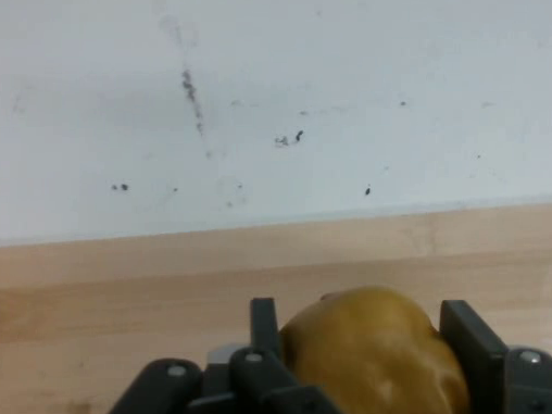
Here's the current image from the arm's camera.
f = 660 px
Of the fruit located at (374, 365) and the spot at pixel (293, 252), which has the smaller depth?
The fruit located at (374, 365) is closest.
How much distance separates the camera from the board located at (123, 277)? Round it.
Roughly 28 centimetres from the viewpoint.
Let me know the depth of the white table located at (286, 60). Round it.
Looks like 33 centimetres.
